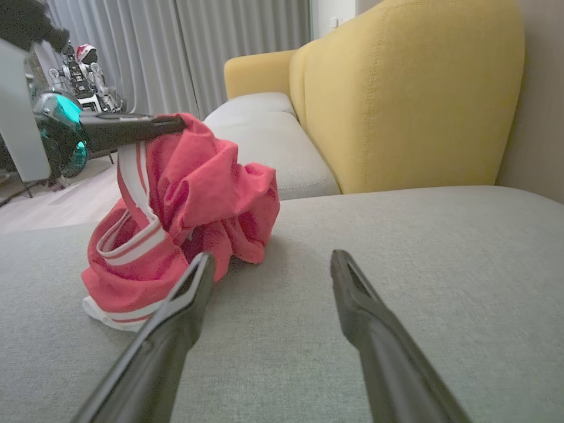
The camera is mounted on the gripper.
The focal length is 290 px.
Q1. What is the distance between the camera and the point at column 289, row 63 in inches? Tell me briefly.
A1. Depth: 104 in.

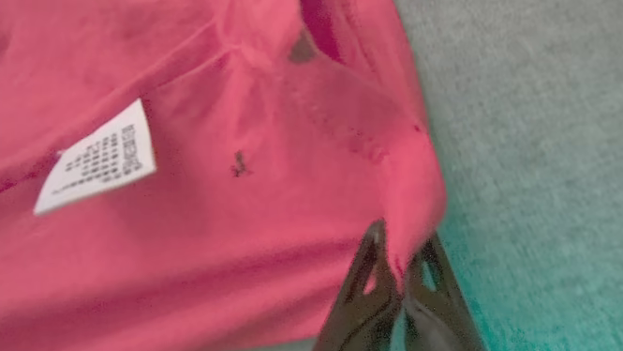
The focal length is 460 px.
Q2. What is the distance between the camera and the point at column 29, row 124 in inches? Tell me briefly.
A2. Depth: 6 in.

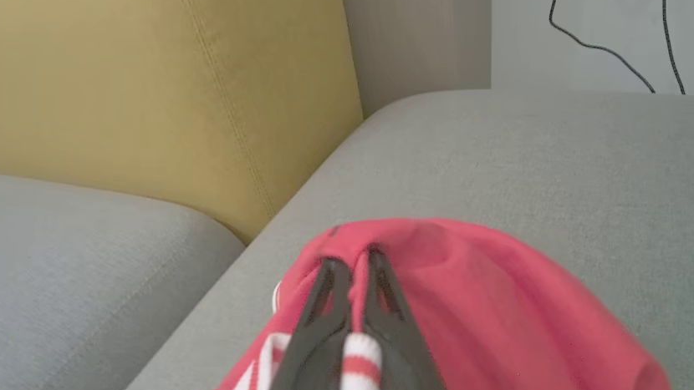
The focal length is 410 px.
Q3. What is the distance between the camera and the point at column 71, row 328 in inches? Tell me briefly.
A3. Depth: 15 in.

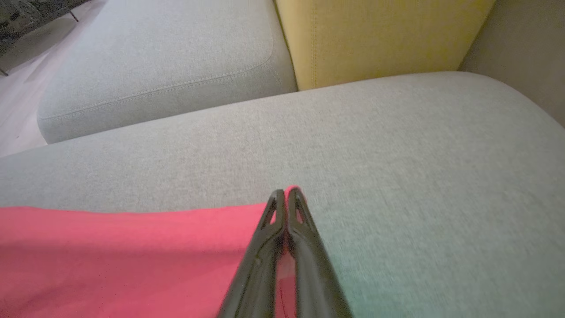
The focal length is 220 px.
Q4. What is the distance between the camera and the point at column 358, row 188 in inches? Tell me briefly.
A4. Depth: 8 in.

